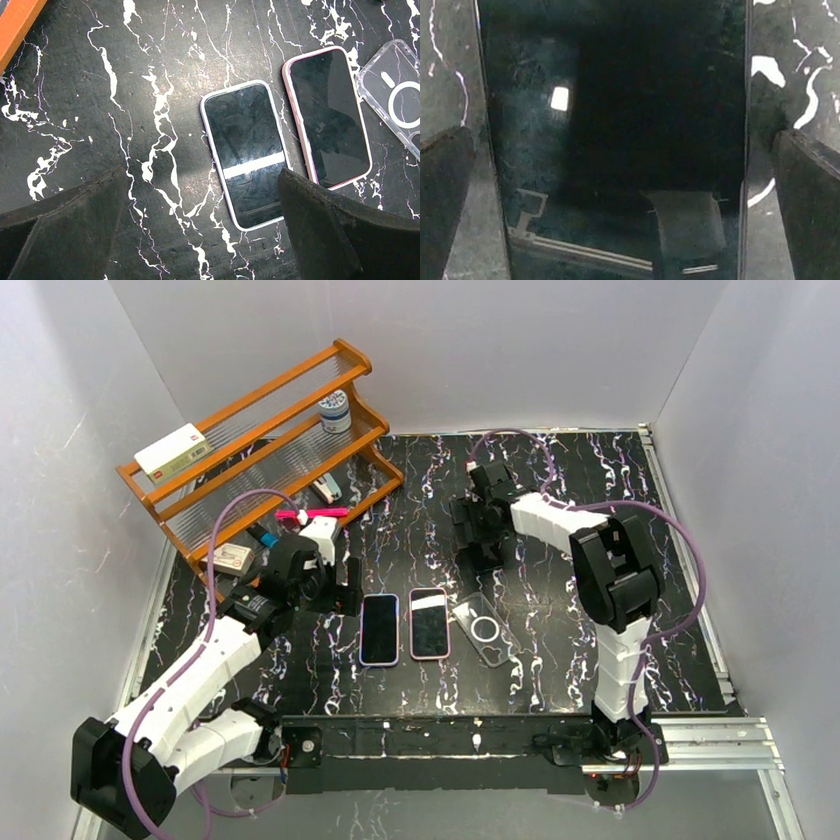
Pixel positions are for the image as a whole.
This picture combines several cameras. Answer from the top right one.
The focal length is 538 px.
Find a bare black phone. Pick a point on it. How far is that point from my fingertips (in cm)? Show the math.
Where the fingertips would meet: pixel (619, 139), depth ≈ 14.9 cm
Bare black phone: pixel (612, 84), depth ≈ 14.0 cm
Forward = object depth - fingertip depth = 14.0 - 14.9 = -0.9 cm
Right of the fingertips ≈ -0.2 cm
Down from the fingertips ≈ -1.5 cm
Straight-line distance = sqrt(forward^2 + right^2 + down^2) = sqrt((-0.9)^2 + (-0.2)^2 + (-1.5)^2) = 1.8 cm
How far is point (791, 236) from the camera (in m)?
0.13
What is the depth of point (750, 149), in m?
0.15
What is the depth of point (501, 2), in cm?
13.5
